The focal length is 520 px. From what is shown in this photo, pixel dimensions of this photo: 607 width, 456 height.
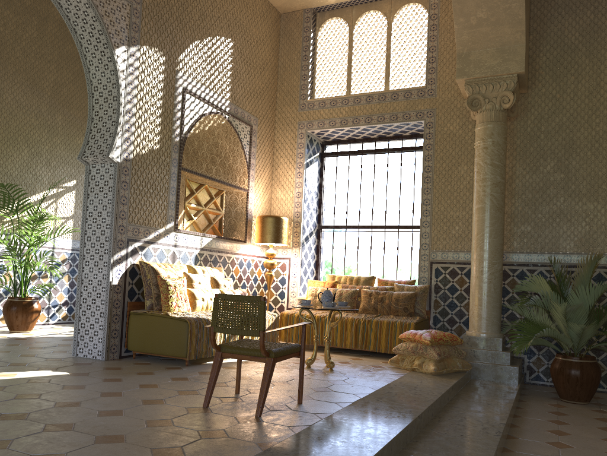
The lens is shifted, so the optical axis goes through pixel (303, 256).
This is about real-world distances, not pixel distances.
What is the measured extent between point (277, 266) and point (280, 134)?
323 centimetres

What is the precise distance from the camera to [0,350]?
8.68 meters

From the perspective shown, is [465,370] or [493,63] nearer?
[465,370]

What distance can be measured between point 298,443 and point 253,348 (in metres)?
1.39

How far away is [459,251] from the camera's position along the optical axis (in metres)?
10.8

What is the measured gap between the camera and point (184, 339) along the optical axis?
7.95 metres

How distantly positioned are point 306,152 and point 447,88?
3469 millimetres

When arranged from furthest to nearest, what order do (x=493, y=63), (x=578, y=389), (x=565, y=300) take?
(x=493, y=63) → (x=565, y=300) → (x=578, y=389)

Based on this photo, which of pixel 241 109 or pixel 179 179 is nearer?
pixel 179 179

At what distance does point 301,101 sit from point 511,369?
7620 mm

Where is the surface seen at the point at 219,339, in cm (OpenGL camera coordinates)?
(-137, -134, -860)

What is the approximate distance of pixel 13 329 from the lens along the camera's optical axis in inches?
439

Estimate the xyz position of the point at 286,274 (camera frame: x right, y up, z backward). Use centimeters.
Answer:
(-42, -41, -1250)

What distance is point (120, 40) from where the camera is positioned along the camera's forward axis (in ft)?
27.2

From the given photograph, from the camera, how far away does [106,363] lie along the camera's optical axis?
26.0ft

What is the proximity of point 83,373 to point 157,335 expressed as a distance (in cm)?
133

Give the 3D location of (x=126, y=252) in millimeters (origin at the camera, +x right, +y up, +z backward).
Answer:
(-2868, 86, -8506)

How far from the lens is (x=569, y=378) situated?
839cm

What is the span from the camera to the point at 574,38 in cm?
1014

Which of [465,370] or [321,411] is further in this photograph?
[465,370]

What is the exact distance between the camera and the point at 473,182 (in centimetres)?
1078

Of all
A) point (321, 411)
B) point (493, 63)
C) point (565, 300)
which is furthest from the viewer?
point (493, 63)

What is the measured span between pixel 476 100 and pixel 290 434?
7.71 m
